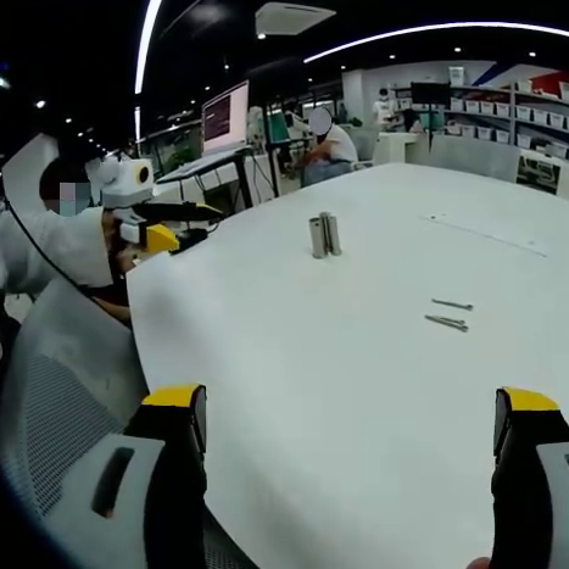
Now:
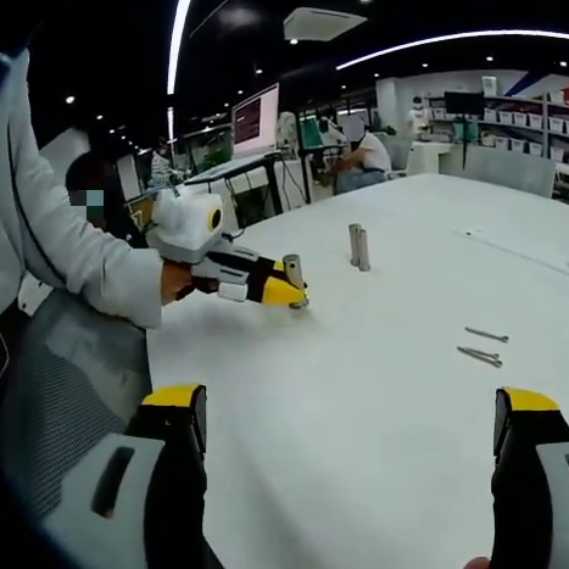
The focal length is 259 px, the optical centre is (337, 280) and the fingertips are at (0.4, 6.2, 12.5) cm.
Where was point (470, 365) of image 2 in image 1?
[438, 332]
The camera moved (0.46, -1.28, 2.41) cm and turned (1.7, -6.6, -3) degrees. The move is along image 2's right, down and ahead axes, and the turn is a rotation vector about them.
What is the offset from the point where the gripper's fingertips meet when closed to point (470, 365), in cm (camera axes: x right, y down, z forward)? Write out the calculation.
Match in image 1: (438, 332)
Lens distortion: too large to triangulate
Estimated depth ≈ 21.8 cm
Right of the camera ≈ 13.0 cm
Down from the camera ≈ 8.3 cm
From the fingertips = (right, down, depth) − fingertips = (13.0, 8.3, 21.8) − (0.4, 6.2, 12.5) = (12.6, 2.1, 9.3) cm
Is that point where the fingertips would close? no
